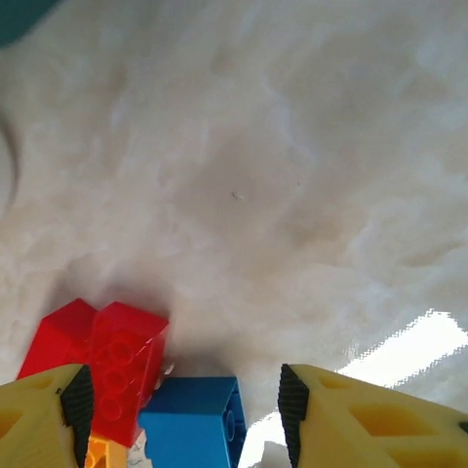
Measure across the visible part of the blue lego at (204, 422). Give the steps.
True size ≈ 5.2 cm
Edges: (139, 422), (244, 422)
Size in the image = 244 - 139 = 105 px
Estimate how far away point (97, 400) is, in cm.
19.0
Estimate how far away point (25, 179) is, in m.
0.21
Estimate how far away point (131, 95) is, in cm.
18.0
